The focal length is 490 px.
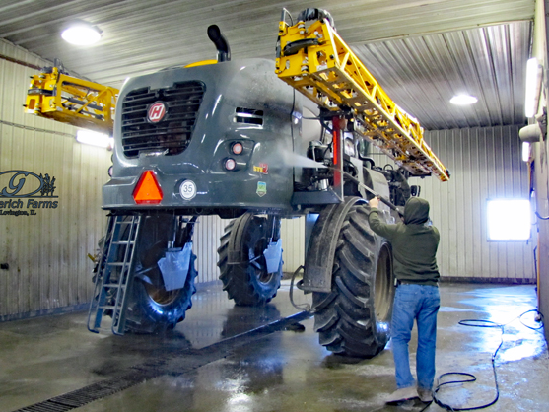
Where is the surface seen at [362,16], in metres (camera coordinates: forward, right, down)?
(7.41, 1.32, -2.87)

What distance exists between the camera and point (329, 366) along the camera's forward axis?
5.26m

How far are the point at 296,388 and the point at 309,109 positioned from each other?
10.9 ft

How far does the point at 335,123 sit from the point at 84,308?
6.27 metres

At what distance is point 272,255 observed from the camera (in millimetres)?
9434

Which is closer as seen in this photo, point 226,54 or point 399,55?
point 226,54

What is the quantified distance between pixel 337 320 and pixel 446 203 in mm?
9711

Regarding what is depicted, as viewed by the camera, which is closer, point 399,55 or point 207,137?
point 207,137

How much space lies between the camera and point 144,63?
9.44m

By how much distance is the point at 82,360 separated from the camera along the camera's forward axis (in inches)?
220

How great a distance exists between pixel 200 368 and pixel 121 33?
220 inches

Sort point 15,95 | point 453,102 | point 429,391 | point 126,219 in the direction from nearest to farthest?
point 429,391 < point 126,219 < point 15,95 < point 453,102

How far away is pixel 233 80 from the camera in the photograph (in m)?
5.20

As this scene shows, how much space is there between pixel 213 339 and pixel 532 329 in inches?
180

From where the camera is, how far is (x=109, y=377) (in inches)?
195

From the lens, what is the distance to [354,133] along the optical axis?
699 centimetres

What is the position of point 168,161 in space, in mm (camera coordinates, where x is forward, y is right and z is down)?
(5122, -1108, -468)

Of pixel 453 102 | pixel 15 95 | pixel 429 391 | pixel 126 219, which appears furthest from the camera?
pixel 453 102

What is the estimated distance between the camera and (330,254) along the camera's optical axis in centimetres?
516

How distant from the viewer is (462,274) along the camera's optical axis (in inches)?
540

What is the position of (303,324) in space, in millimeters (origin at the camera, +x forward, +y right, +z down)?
(7472, 427, 1780)

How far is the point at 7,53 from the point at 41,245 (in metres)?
3.26

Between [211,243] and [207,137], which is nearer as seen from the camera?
[207,137]
